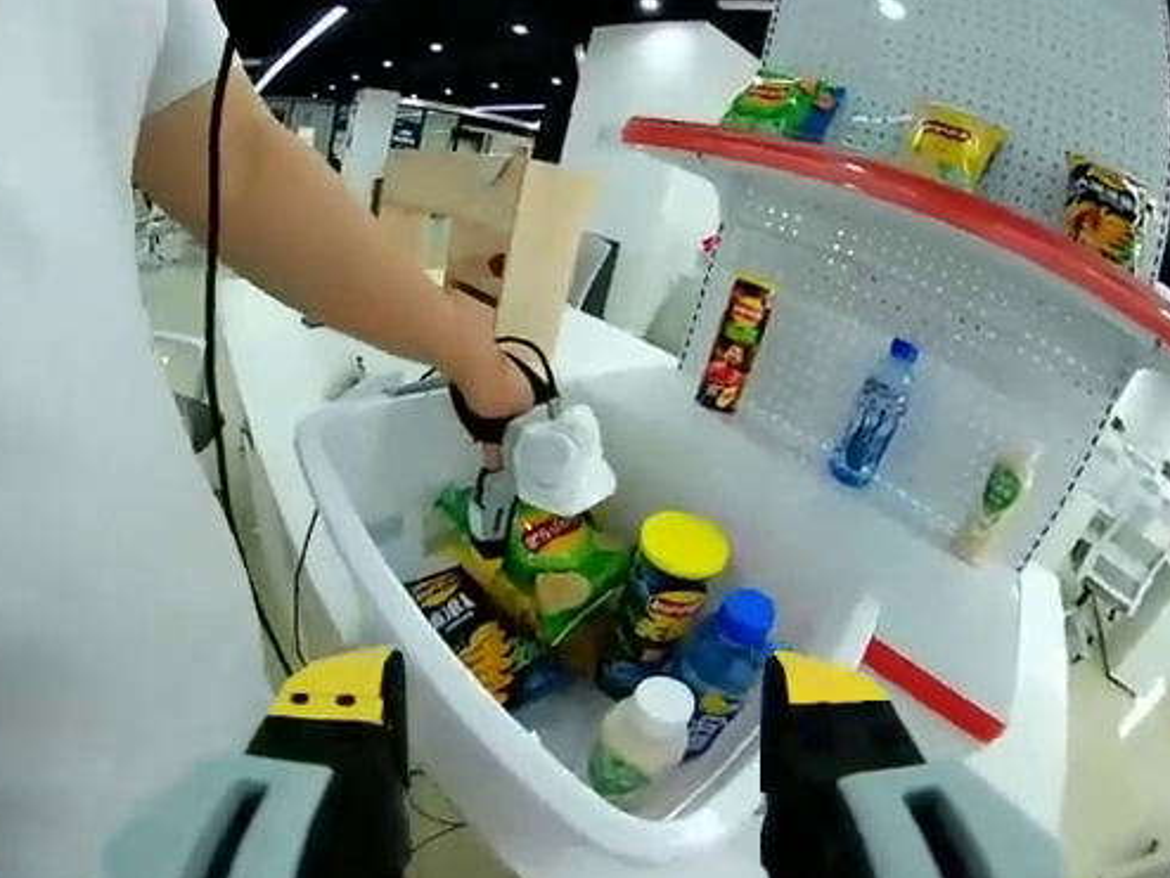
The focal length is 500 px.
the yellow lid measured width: 6.8 centimetres
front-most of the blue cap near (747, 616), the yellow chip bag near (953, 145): the blue cap
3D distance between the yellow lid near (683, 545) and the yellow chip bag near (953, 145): 54.2 centimetres
